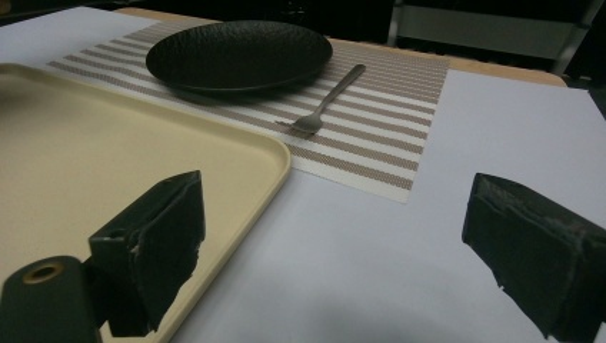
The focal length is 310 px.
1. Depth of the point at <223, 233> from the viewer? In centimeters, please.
18.8 cm
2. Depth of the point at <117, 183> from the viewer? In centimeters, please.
21.9 cm
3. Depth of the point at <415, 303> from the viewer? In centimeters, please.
15.8 cm
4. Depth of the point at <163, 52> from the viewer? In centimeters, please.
35.8 cm
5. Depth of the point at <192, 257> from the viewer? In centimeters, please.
8.4 cm
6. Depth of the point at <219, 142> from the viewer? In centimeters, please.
25.5 cm
